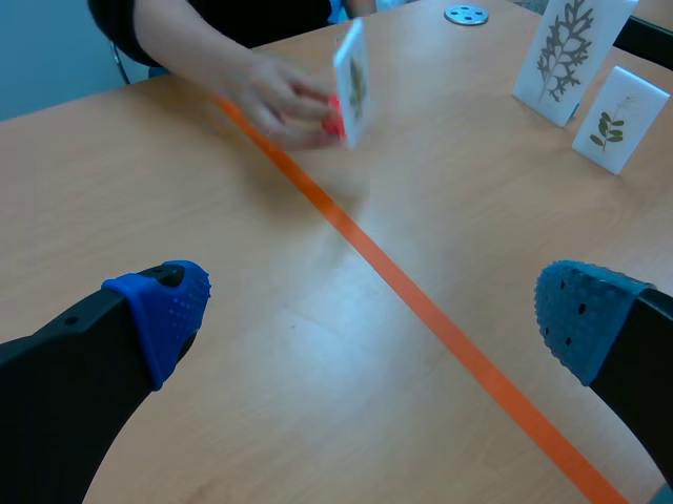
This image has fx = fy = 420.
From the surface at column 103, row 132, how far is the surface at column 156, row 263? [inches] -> Best guess: 8.7 inches.
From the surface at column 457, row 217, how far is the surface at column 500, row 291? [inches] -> Best guess: 3.5 inches.
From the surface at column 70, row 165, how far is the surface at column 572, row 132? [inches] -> Best guess: 23.0 inches.
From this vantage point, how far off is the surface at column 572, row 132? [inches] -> Close to 19.9 inches.
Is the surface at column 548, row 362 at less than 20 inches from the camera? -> Yes.
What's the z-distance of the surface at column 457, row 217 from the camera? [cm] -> Roughly 40.9 centimeters.
